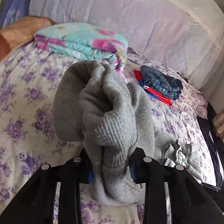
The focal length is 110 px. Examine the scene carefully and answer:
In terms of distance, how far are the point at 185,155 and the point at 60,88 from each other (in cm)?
37.2

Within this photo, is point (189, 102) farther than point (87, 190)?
Yes

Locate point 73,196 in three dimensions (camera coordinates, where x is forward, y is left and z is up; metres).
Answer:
(0.044, 0.022, -0.048)

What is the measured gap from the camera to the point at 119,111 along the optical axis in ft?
0.236

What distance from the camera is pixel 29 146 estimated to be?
0.136 meters

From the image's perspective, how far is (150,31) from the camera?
57.5 centimetres

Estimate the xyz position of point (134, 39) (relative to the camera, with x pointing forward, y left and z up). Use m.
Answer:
(0.643, -0.160, 0.532)

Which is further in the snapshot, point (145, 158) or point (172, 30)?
point (172, 30)

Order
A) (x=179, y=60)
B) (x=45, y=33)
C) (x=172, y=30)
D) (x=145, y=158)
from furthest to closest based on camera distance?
(x=179, y=60) > (x=172, y=30) > (x=45, y=33) > (x=145, y=158)

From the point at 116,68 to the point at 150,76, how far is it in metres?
0.162

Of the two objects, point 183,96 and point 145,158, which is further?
point 183,96

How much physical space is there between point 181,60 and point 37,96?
0.926 m

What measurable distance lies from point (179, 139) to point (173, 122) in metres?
0.083

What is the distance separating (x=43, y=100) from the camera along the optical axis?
0.209 metres

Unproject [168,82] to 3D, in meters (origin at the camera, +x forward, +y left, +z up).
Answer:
(0.495, -0.297, 0.155)

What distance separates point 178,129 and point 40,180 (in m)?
0.505

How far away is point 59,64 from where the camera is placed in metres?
0.313

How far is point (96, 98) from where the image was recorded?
0.087 metres

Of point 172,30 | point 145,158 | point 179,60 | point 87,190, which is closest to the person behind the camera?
point 145,158

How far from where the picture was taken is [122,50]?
409mm

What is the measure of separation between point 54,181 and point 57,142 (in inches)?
4.88

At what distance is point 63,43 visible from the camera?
34.2cm

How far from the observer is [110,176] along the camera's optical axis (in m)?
0.082
